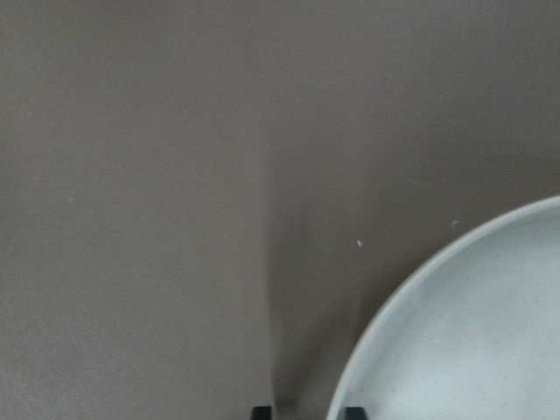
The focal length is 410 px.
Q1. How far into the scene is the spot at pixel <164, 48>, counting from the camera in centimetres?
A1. 14.4

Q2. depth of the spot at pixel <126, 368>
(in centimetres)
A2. 15.6

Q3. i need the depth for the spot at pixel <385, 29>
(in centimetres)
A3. 15.1

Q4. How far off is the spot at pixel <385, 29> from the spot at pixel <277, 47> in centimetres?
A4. 4.1

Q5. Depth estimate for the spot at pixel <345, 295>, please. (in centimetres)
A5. 16.2

